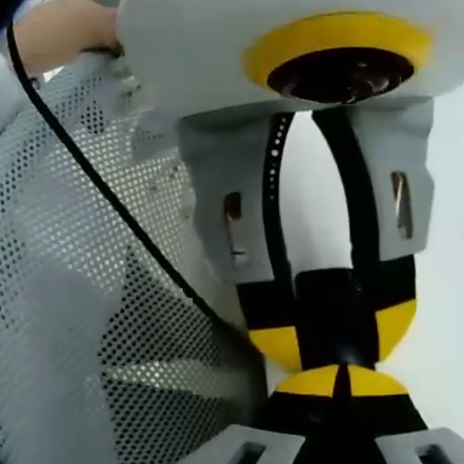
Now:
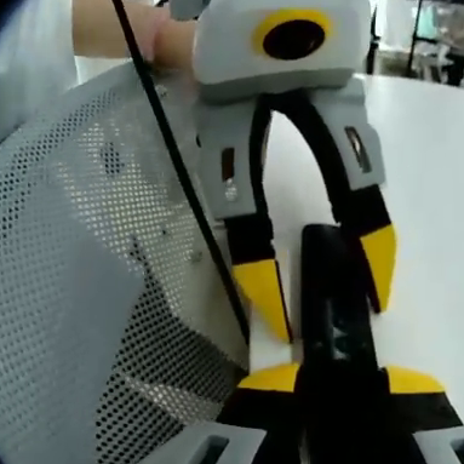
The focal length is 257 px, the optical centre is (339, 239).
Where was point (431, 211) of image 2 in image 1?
[454, 219]
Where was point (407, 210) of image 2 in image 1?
hidden
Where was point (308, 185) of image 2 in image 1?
[317, 182]
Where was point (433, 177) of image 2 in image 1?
[454, 171]
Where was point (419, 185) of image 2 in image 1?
[441, 184]
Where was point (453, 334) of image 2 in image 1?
out of view
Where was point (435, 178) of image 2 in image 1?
[457, 173]
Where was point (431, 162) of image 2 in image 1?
[452, 151]
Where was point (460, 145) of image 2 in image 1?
out of view
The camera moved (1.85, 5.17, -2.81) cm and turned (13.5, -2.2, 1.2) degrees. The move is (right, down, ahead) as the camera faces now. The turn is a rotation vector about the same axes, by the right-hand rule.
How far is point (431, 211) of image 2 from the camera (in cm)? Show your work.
Same point in image 1: (454, 219)
Lens distortion: too large to triangulate
Depth ≈ 21.5 cm
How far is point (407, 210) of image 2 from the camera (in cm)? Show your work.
Same point in image 1: hidden, so can't triangulate
Depth ≈ 21.3 cm
